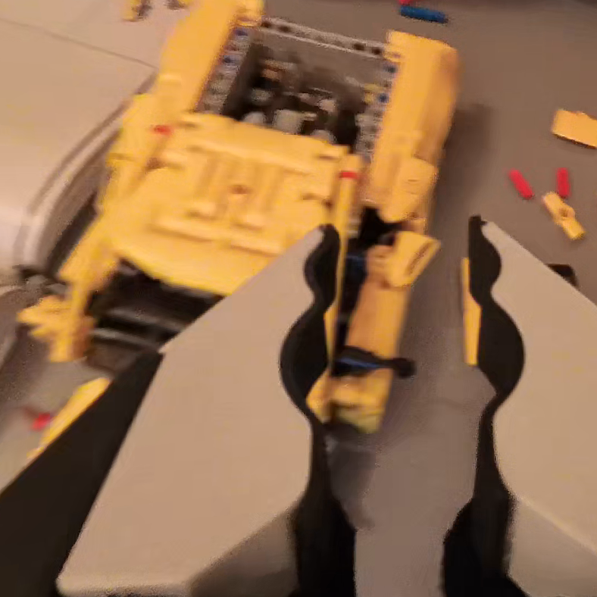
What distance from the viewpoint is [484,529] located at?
0.265ft

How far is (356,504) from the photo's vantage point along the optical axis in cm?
22.3

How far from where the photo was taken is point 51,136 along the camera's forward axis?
0.883 feet

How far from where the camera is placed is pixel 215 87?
0.818 feet

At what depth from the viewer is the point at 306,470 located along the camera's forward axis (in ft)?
0.250
